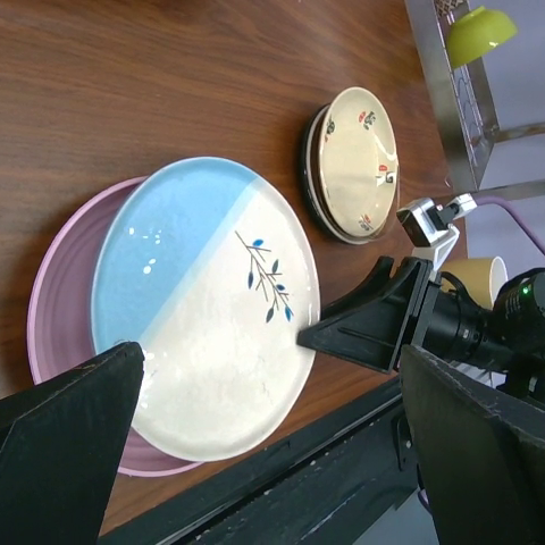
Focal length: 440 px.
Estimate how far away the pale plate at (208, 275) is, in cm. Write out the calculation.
Physical size ≈ 20.0 cm
Edge pixels: (204, 158), (204, 460)
Apparent size = 460 - 158 = 302 px
Depth = focal length × physical size / apparent size = 440 × 20.0 / 302 = 29.1 cm
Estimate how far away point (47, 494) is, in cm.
8.8
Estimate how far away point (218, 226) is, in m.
0.31
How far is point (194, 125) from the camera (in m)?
0.35
